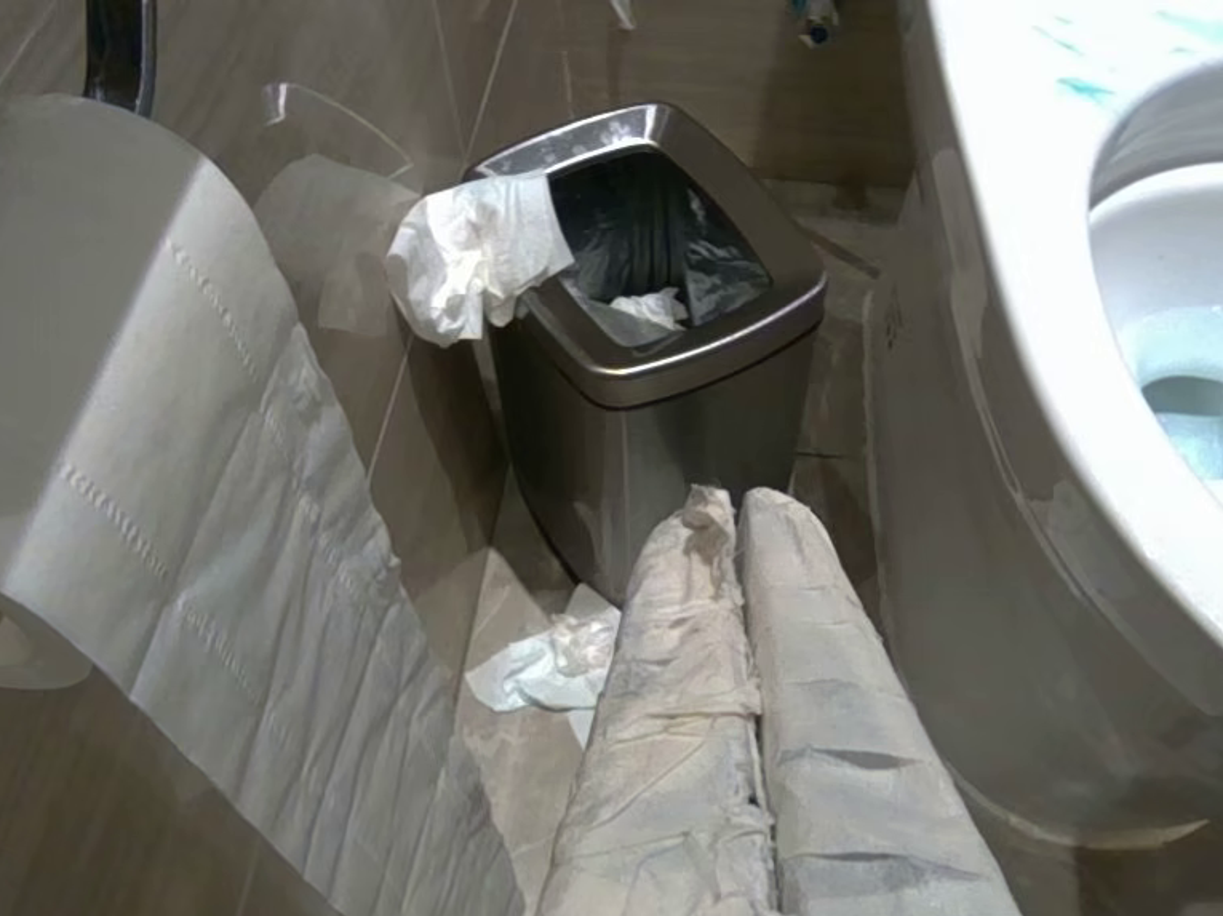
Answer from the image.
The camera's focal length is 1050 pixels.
[request] Give your best guess for how wide the tissue at <478, 245> is. Use inches. Tell me briefly.
[reply] Looks like 4.2in.
[request] Of the tissue at <478, 245> and the toilet paper roll at <51, 429>, which one is farther from the camera? Tell me briefly.
[reply] The tissue, by depth.
